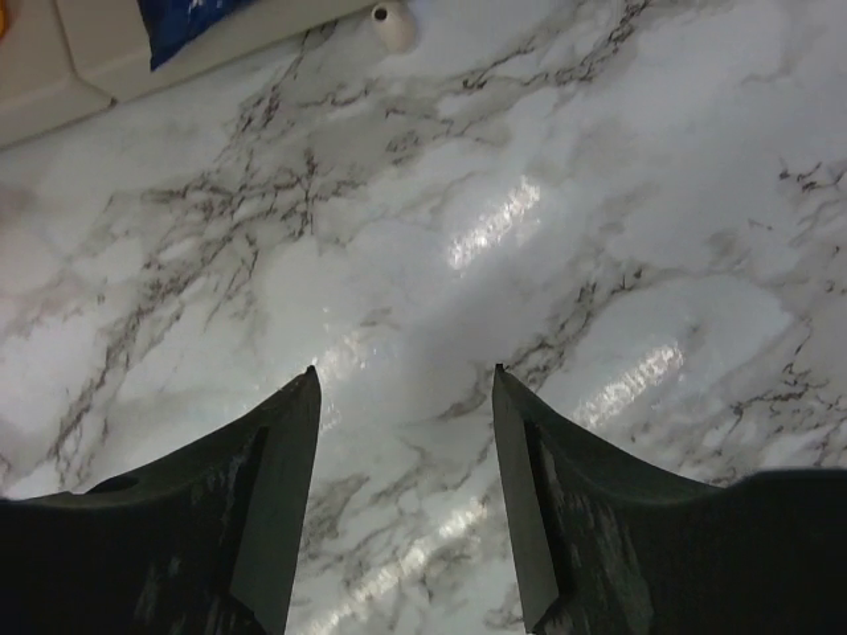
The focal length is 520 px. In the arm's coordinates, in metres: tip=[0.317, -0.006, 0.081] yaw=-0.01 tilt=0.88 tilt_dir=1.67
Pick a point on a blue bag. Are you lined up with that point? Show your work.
Blue bag: pixel (175, 23)
Spot straight below the gripper: (434, 367)
Error right in the picture: about -0.085 m
Error up in the picture: about 0.126 m
Picture right, in the arm's axes = (cos(yaw), sin(yaw)) = (cos(-0.01), sin(-0.01)) = (1.000, -0.010)
Picture up, in the arm's axes = (-sin(yaw), cos(yaw)) = (0.010, 1.000)
Move = error right * picture right + error up * picture up = -0.085 * (1.000, -0.010) + 0.126 * (0.010, 1.000) = (-0.084, 0.127) m
Target = tip + move = (0.317, -0.006) + (-0.084, 0.127) = (0.233, 0.121) m
Distance to move = sqrt((-0.084)^2 + 0.127^2) = 0.152 m
Lined up (within 0.02 m)? 0.152 >= 0.02, so no
